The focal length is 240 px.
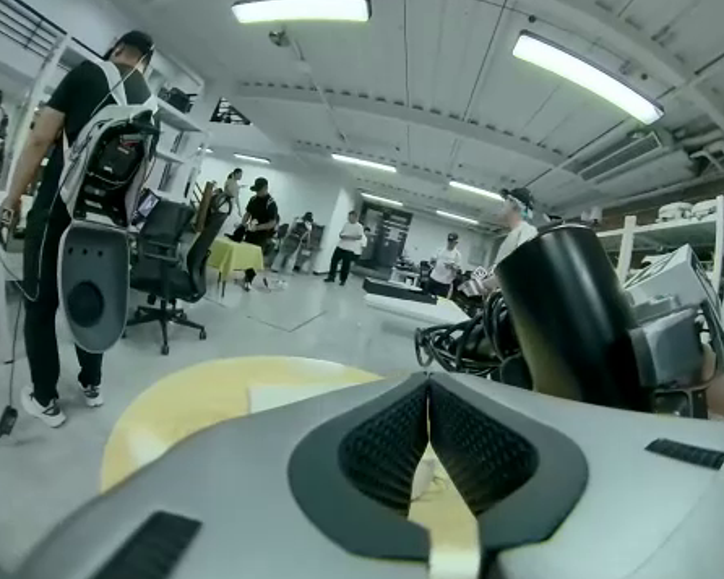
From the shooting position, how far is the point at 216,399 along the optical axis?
431 mm

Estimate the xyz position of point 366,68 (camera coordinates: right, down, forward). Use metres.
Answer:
(-0.094, -2.467, 2.180)

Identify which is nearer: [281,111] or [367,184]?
[281,111]

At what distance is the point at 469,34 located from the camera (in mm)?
1255

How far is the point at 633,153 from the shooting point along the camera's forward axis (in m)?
1.28

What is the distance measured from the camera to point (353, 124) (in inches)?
141.82

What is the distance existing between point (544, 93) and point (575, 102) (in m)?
0.34

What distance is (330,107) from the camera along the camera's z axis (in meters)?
2.92

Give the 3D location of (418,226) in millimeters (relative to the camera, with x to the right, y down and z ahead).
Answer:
(1172, -1360, 5062)

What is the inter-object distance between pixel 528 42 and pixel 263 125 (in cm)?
465.2

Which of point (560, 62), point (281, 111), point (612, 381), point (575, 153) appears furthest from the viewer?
point (281, 111)

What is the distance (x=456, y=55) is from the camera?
1.55m

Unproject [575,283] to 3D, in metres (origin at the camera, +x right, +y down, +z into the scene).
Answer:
(0.119, 0.000, 0.107)

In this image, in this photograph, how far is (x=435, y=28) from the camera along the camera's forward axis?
1.32m

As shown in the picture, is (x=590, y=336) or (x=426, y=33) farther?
(x=426, y=33)

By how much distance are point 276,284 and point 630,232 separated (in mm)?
5134

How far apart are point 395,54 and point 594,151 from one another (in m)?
2.71

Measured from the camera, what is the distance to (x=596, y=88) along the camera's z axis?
2.763ft

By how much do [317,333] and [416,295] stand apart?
65.00 inches

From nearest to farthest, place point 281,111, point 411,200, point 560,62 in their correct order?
point 560,62, point 281,111, point 411,200

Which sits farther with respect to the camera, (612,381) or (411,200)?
(411,200)

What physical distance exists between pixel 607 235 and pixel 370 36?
130.33 inches

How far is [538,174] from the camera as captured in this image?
306.5cm
